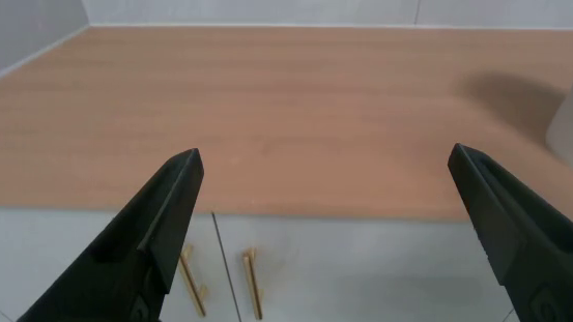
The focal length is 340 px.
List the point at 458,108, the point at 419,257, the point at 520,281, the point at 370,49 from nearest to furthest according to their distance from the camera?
the point at 520,281
the point at 419,257
the point at 458,108
the point at 370,49

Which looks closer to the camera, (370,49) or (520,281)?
(520,281)

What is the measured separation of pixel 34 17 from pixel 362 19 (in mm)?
688

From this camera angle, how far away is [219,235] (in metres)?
0.375

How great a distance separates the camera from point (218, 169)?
384 millimetres

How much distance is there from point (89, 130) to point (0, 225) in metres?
0.148

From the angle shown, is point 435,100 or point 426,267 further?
point 435,100

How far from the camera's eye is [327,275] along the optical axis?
0.425 metres

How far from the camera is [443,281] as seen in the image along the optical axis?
42.3 centimetres

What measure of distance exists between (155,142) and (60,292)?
0.384m

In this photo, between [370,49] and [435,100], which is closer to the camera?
[435,100]

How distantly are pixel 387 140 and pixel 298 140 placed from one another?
0.367 ft

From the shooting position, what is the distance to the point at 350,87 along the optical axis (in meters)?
0.541

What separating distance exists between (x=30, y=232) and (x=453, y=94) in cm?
60.0

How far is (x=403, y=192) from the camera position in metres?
0.344

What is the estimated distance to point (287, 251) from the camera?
1.276 feet

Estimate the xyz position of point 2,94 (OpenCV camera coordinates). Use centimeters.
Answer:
(-45.1, -10.5, 55.0)

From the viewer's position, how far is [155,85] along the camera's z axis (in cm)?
56.1

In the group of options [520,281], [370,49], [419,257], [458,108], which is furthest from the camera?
[370,49]

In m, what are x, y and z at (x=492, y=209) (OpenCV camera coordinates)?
(0.062, 0.015, 0.096)

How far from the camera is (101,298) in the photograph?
0.069 metres

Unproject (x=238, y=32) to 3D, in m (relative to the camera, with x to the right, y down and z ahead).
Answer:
(-0.107, -0.293, 0.774)

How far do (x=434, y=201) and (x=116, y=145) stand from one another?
1.253 ft
